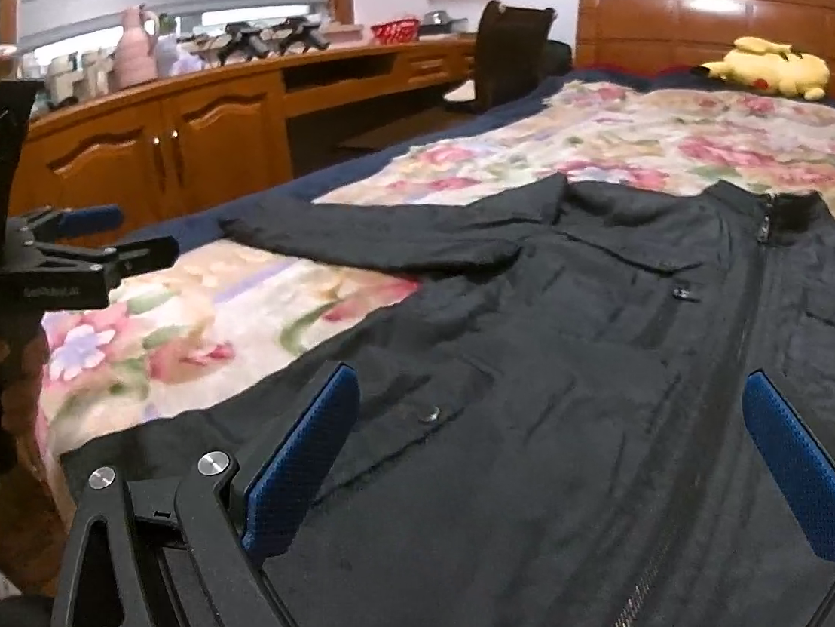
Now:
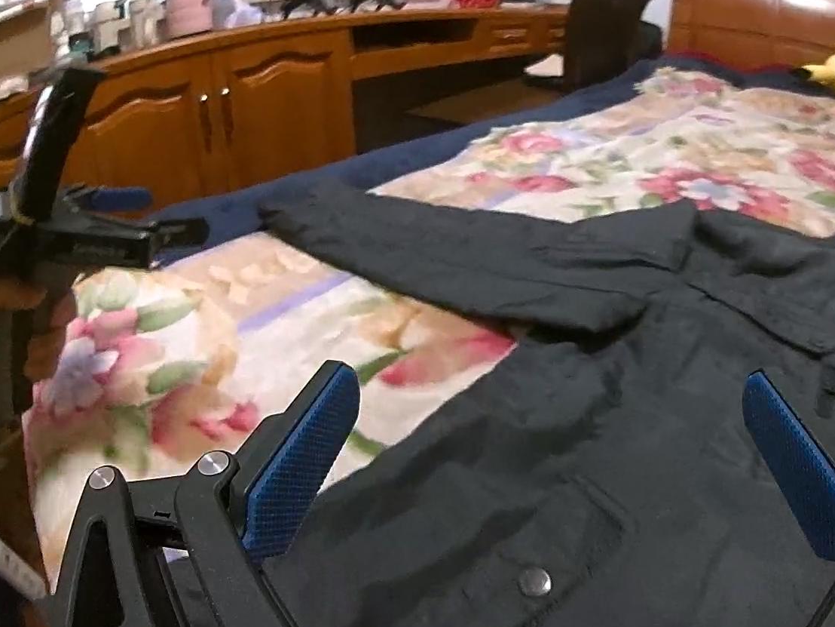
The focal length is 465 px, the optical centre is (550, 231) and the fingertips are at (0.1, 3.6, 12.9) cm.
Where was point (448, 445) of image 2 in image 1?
[366, 334]
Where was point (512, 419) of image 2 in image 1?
[414, 317]
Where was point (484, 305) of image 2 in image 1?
[398, 261]
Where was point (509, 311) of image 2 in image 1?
[415, 262]
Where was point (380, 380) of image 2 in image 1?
[323, 319]
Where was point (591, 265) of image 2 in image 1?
[481, 227]
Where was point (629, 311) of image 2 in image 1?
[506, 251]
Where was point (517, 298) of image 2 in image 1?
[422, 253]
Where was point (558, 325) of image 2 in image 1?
[450, 264]
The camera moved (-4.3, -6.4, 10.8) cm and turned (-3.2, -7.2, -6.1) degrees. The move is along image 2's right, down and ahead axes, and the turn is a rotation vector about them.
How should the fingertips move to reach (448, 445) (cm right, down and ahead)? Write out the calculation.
In image 1: (366, 334)
Lens distortion: too large to triangulate
Depth ~ 21.5 cm
Right of the camera ~ -5.2 cm
Down from the camera ~ 10.9 cm
From the fingertips = (right, down, depth) - fingertips = (-5.2, 10.9, 21.5) - (0.1, 3.6, 12.9) = (-5.3, 7.3, 8.6) cm
Would the fingertips close on that exact spot? no
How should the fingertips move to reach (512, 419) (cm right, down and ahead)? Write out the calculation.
In image 1: (414, 317)
Lens distortion: small
With the camera's turn undone = (414, 317) rotated by (3.2, 7.2, 6.1) degrees = (470, 277)
Shift in y = 277 - 419 = -142 px
Pixels from centre = 277 - 231 = 46 px
Depth = (focal length * move down - pixels from centre * move ahead) / shift = (465 * (-6.4) - 46 * 10.8) / (-142) = (-2976 - 496.8) / (-142) = -3472.8 / (-142) = 24.5 cm
Right of the camera ~ -2.1 cm
Down from the camera ~ 10.5 cm
From the fingertips = (right, down, depth) - fingertips = (-2.1, 10.5, 24.5) - (0.1, 3.6, 12.9) = (-2.2, 6.9, 11.6) cm
Would the fingertips close on that exact spot? no
